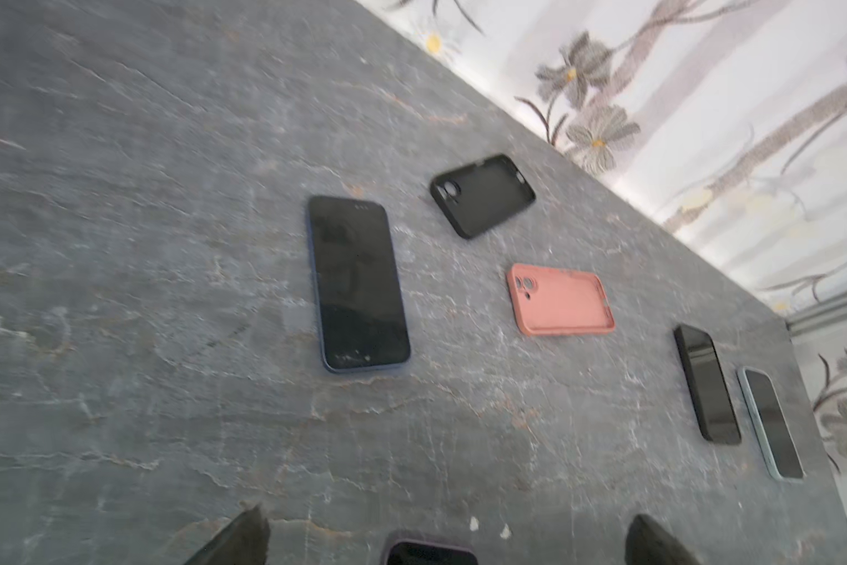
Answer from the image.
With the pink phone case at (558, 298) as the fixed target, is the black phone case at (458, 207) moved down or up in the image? down
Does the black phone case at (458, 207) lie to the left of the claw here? no
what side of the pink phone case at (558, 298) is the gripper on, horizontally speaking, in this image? left
